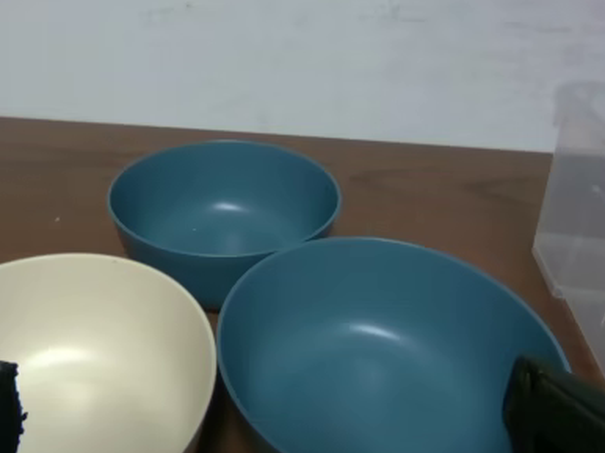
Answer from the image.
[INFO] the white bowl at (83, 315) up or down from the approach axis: Down.
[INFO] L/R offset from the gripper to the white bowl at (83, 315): Left 10.0 centimeters.
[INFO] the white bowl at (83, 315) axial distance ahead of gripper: 17.1 centimeters.
